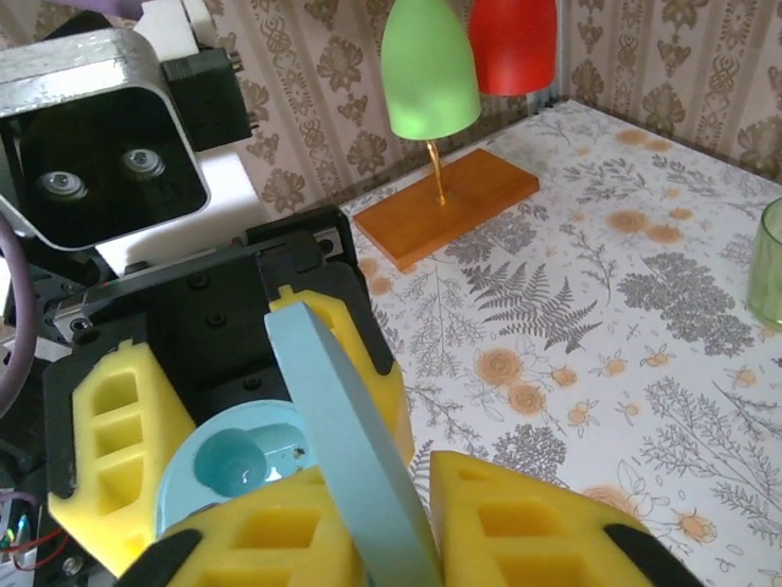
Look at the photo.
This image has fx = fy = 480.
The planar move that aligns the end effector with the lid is 9 mm left and 25 mm up.
